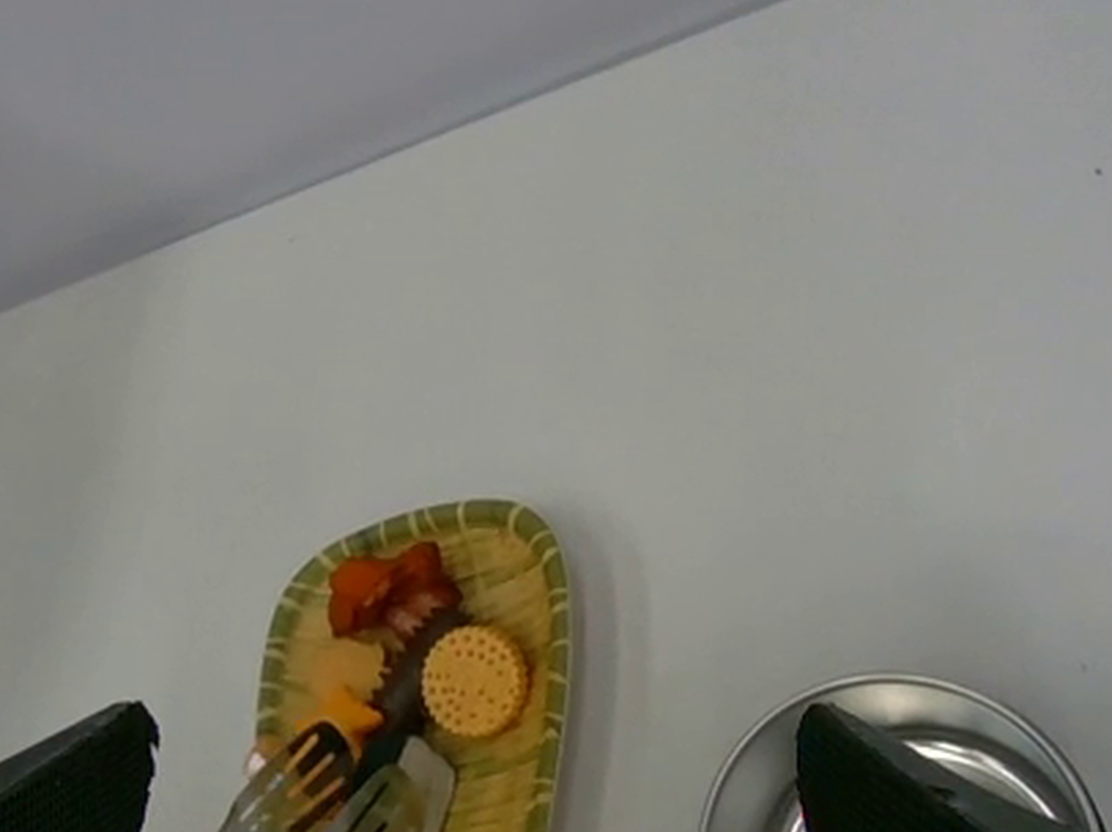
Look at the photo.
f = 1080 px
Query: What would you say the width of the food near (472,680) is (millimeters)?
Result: Roughly 48 millimeters
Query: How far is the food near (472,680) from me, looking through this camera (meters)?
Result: Roughly 0.463 meters
